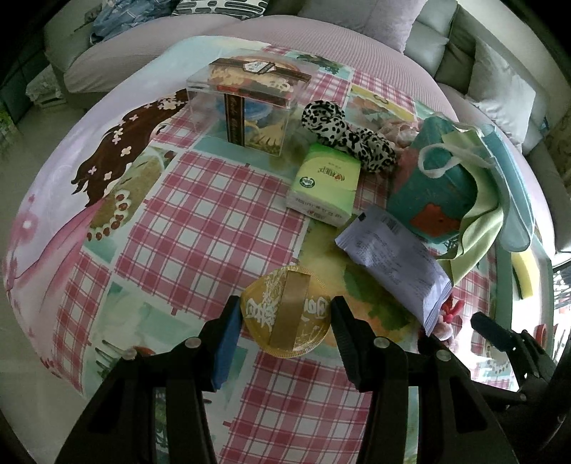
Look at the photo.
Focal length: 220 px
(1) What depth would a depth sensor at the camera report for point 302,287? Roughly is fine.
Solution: 5 inches or so.
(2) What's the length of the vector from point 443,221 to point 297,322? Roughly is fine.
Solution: ~6 inches
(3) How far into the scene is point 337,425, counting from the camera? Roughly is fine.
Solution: It's roughly 4 inches from the lens.
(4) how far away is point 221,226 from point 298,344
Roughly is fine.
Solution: Best guess: 4 inches.
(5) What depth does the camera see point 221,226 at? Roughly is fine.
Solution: The camera is 6 inches from point 221,226.
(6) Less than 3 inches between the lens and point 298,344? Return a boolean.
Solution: False
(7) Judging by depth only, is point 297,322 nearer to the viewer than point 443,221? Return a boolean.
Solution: True
